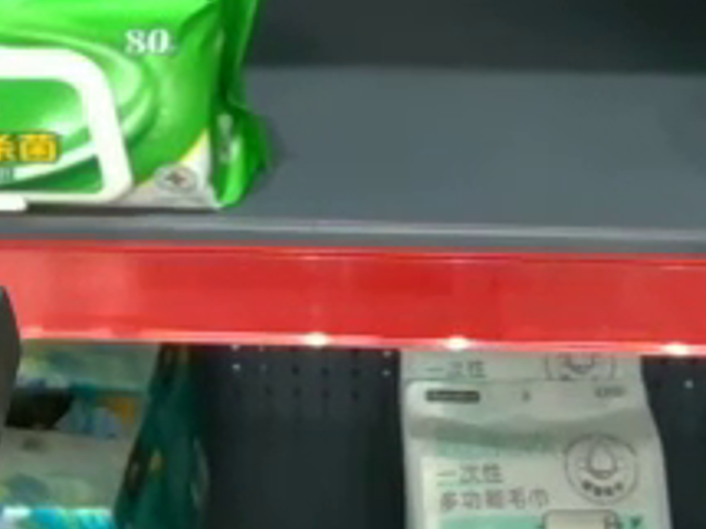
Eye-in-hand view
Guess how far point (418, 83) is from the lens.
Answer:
Its depth is about 52.9 cm.
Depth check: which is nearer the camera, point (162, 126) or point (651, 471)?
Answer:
Going with point (162, 126).
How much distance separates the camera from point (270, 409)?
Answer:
Roughly 81.8 cm from the viewpoint.
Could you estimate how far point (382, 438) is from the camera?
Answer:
About 81.0 cm.
